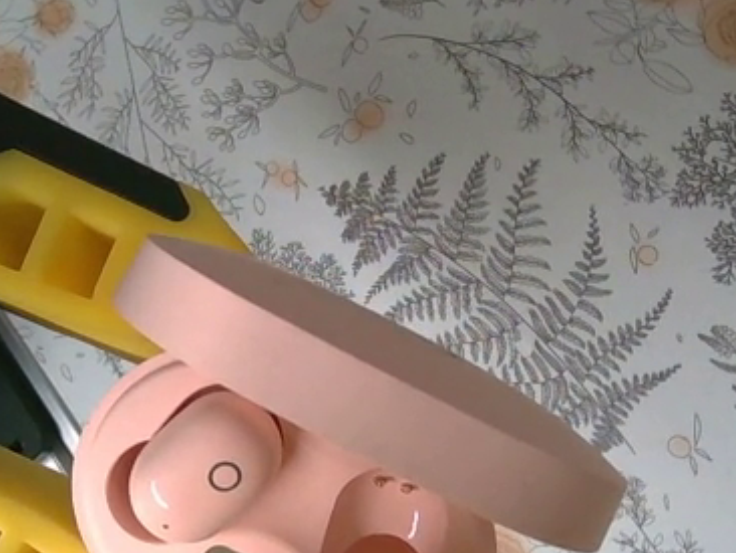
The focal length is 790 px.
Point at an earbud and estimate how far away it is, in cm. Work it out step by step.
Pixel: (214, 455)
Edges: (163, 427), (244, 508)
Apparent span = √((244 - 163)² + (508 - 427)²) = 115 px
Actual span ≈ 1.4 cm
Distance from the camera = focal length × actual span / apparent span = 790 × 1.4 / 115 = 9.6 cm
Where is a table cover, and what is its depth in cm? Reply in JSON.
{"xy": [612, 117], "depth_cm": 30.3}
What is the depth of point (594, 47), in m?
0.305
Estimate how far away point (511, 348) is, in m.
0.313
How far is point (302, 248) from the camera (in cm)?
33.9
